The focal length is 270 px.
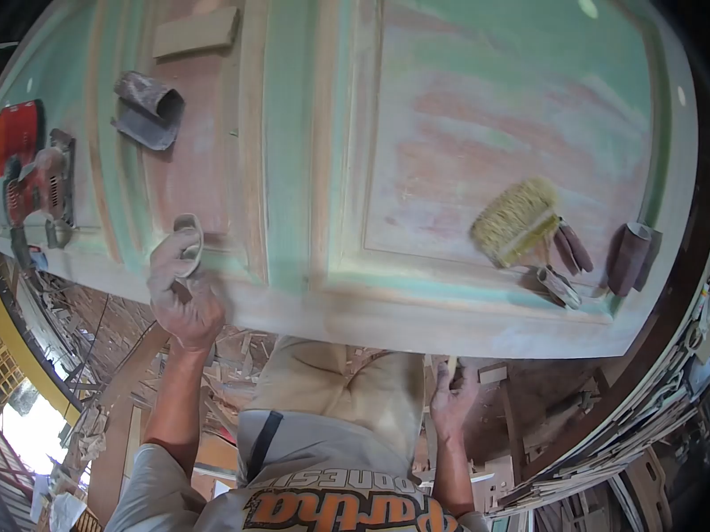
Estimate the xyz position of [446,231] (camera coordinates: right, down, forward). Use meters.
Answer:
(0.102, -0.039, 0.290)

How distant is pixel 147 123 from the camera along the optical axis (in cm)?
21.7

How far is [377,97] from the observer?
226 millimetres

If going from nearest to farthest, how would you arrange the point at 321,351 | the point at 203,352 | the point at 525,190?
the point at 525,190, the point at 203,352, the point at 321,351

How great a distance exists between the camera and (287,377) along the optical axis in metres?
0.51

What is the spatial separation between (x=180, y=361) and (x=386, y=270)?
29.1cm

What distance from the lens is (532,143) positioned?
22.1 cm

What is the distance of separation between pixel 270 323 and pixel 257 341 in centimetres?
135.0

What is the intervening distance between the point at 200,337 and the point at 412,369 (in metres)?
0.54

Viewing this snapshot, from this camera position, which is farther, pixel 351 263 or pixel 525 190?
pixel 351 263

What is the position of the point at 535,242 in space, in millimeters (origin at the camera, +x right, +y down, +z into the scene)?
(208, -28, 264)

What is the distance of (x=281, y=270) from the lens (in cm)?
31.9

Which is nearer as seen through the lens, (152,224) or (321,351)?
(152,224)

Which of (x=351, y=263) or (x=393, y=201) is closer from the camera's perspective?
(x=393, y=201)

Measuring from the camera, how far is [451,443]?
397 millimetres

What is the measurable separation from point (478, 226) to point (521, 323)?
167 millimetres

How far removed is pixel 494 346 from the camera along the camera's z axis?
0.35 metres

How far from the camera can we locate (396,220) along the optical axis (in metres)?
0.29

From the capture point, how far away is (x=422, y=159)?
0.25m

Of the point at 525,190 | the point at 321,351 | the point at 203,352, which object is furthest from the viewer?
the point at 321,351

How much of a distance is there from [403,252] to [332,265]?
8.4 cm

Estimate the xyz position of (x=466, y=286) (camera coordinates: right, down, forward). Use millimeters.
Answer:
(137, 24, 316)

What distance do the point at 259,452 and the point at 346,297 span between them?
1.120 ft
